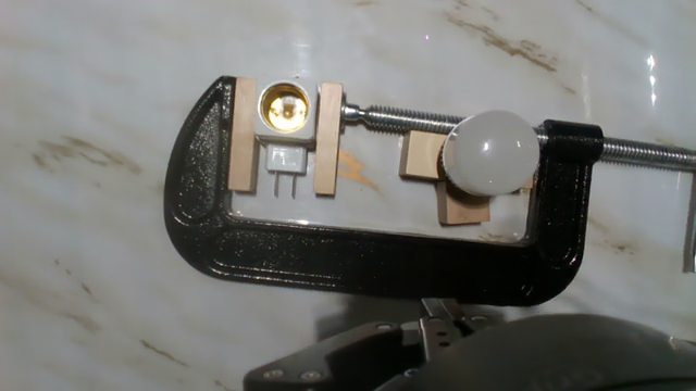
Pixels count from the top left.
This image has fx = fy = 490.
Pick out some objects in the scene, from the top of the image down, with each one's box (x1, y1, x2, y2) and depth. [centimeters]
- wooden block: [228, 77, 259, 192], 33.0 cm
- wooden block: [314, 83, 343, 195], 33.2 cm
- white light bulb: [443, 111, 539, 195], 27.6 cm
- wooden block: [399, 130, 447, 179], 33.3 cm
- wooden block: [436, 181, 490, 225], 33.6 cm

